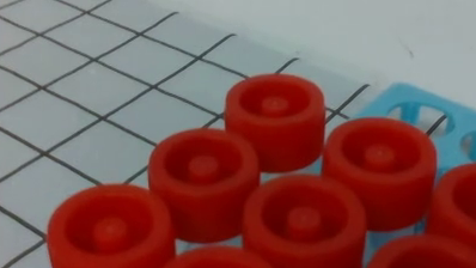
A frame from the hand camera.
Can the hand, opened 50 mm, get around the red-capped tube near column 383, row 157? Yes.
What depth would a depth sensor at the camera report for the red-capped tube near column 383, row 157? 173 mm.
